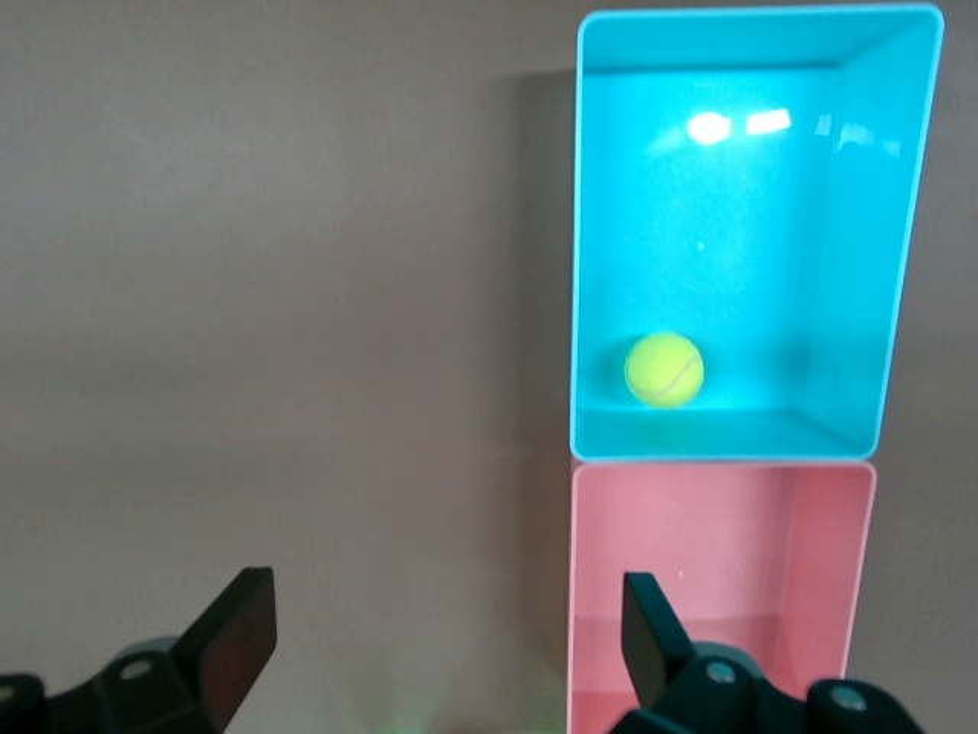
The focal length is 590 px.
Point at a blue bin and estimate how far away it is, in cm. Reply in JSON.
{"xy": [752, 136], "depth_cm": 49.6}
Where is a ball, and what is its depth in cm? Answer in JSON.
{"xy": [663, 366], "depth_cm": 49.0}
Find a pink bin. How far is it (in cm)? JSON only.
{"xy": [752, 549], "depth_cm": 58.8}
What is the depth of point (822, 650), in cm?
53.0
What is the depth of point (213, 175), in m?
0.513
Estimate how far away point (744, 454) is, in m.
0.464
